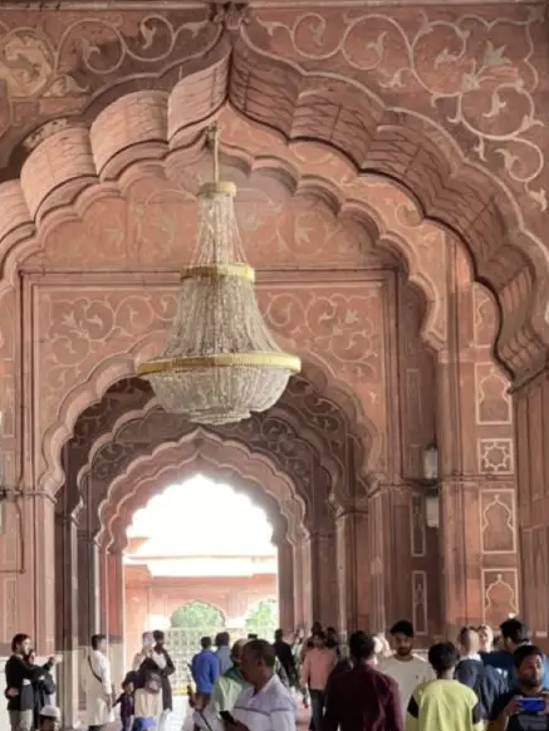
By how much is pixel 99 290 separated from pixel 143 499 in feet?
52.1

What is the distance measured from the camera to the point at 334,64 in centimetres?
1101

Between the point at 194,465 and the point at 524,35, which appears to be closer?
the point at 524,35

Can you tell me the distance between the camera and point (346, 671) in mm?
9706

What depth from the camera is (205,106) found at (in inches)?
474

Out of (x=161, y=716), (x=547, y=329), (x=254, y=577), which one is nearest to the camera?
(x=547, y=329)

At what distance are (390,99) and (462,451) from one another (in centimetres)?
691

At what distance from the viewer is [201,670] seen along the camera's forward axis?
19.5 m

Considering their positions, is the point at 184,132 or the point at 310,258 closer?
the point at 184,132

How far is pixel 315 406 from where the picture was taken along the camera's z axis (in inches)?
942

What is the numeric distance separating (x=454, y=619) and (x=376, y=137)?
6.55 meters

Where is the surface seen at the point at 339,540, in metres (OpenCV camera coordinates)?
(0.83, 2.22, 24.69)

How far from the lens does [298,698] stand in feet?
112

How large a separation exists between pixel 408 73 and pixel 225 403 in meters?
4.50

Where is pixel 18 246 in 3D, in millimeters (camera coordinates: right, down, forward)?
(-1756, -813, 13302)

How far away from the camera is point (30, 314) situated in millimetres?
19267

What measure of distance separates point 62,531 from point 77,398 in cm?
717

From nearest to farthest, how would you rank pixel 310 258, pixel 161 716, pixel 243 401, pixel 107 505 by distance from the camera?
1. pixel 243 401
2. pixel 310 258
3. pixel 161 716
4. pixel 107 505

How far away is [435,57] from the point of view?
1104 cm

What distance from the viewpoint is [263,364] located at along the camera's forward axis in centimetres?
1450

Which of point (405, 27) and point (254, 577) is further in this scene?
point (254, 577)

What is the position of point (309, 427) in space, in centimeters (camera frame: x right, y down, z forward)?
(45, 79, 2467)

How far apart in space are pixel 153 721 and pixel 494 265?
6.30 meters
